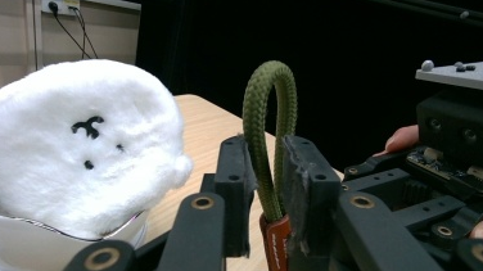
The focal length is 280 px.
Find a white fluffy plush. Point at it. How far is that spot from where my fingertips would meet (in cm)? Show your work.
Where the fingertips would meet: at (266, 157), depth: about 11.4 cm
White fluffy plush: at (66, 179), depth: about 19.8 cm
Forward = object depth - fingertip depth = 19.8 - 11.4 = 8.4 cm
Right of the fingertips: about -13.6 cm
Down from the fingertips: about 2.1 cm
Distance = sqrt(forward^2 + right^2 + down^2) = sqrt(8.4^2 + (-13.6)^2 + 2.1^2) = 16.1 cm
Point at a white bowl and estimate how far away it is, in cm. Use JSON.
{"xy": [17, 243], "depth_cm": 17.2}
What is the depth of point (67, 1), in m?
1.37
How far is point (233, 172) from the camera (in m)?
0.08
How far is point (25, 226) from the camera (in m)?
0.17
